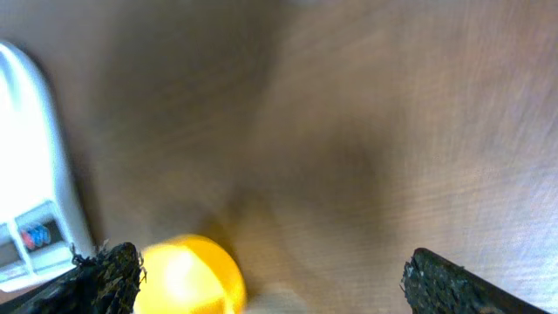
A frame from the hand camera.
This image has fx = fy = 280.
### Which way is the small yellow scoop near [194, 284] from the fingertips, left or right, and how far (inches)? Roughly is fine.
2 in to the left.

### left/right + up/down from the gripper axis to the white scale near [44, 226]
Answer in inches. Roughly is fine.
7 in to the left and 3 in down.

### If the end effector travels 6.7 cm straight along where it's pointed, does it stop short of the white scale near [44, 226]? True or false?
True.

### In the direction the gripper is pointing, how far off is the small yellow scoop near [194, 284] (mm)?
47 mm.

